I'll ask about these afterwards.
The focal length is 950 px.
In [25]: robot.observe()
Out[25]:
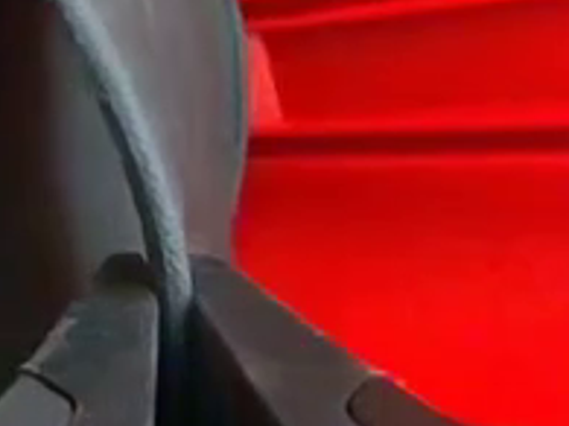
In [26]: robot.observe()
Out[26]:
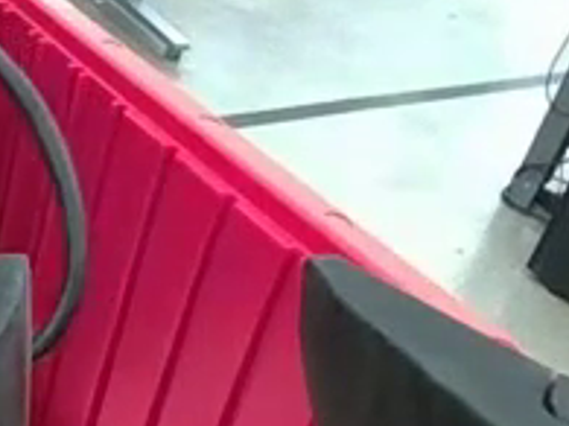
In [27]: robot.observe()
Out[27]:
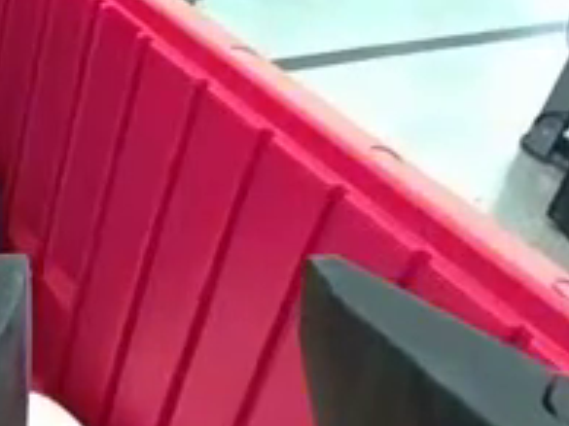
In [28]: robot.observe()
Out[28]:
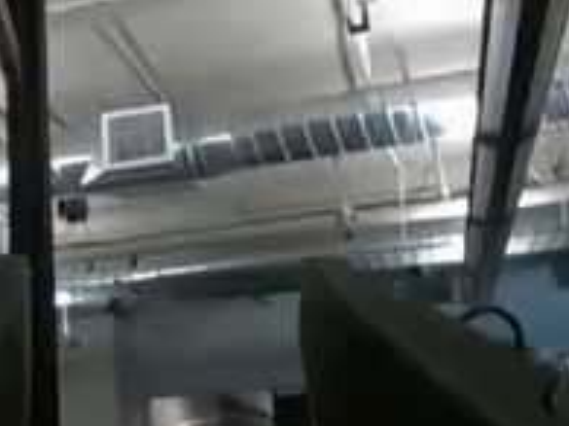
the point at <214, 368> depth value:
538 centimetres
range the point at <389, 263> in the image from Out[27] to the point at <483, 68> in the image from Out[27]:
297 centimetres
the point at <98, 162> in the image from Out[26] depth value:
38 centimetres
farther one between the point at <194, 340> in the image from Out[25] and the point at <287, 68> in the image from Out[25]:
the point at <287, 68> in the image from Out[25]
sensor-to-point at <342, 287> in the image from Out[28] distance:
10 centimetres
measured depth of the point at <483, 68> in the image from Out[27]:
315 centimetres
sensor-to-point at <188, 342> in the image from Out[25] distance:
9 centimetres
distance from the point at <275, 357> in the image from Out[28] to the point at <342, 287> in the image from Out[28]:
534 centimetres
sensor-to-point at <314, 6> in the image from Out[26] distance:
368 centimetres
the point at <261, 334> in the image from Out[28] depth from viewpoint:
544 centimetres
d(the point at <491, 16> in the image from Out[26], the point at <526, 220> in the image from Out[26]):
164 centimetres
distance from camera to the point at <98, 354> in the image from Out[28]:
557 centimetres
